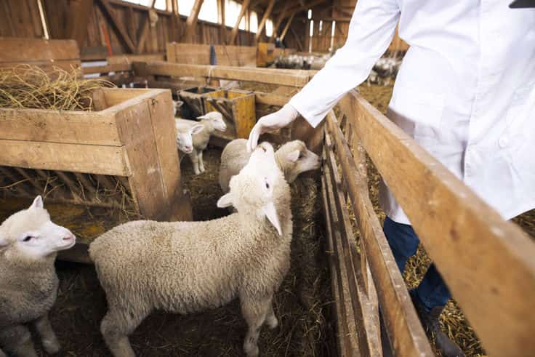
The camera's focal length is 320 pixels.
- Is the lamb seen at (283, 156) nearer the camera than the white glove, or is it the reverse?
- Should be the white glove.
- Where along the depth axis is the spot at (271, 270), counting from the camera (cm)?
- Approximately 106.0 centimetres.
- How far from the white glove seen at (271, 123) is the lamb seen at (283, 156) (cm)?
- approx 57.6 centimetres
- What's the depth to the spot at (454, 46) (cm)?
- The spot at (454, 46) sits about 68.7 centimetres away.
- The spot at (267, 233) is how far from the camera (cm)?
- Close to 103.8 centimetres.
